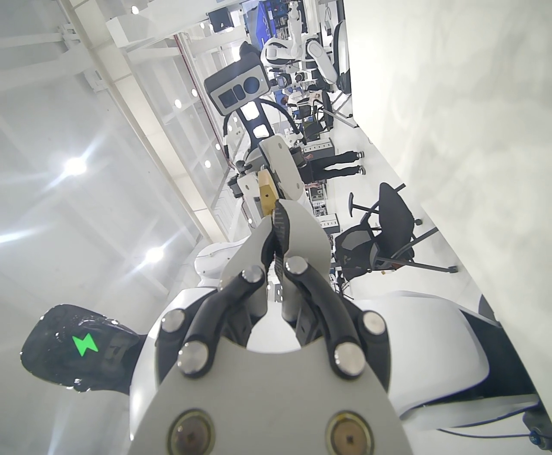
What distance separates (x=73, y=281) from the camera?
8.032 ft

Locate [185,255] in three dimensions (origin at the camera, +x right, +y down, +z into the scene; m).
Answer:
(-1.803, 0.732, 4.116)

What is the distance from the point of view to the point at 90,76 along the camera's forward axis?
2.80 m

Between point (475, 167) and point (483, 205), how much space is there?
0.05m

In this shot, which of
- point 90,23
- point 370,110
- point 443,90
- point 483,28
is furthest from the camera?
point 90,23

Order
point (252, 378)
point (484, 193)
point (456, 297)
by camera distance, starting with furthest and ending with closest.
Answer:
point (456, 297) → point (484, 193) → point (252, 378)

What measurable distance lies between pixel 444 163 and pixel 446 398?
0.36 meters

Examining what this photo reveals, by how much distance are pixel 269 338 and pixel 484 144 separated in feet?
1.38

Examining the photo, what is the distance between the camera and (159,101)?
3.84 meters

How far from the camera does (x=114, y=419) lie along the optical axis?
2295 mm

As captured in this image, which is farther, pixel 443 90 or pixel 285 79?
pixel 285 79

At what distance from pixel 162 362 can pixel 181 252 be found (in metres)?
4.40

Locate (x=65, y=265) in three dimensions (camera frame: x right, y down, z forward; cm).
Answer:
(-261.8, 57.1, 239.7)

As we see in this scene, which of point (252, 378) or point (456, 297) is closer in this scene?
point (252, 378)

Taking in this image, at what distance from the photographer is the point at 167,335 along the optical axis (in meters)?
0.07

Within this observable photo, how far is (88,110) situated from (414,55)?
4.07m

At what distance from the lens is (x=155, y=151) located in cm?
362.4

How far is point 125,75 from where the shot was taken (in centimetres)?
297.8

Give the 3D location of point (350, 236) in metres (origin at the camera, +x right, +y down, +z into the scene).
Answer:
(0.619, 0.141, 1.699)

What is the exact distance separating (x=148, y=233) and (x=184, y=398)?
157.89 inches

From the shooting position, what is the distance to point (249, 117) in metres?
0.28

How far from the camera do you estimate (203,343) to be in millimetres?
61

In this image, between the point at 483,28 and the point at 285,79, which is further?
the point at 285,79
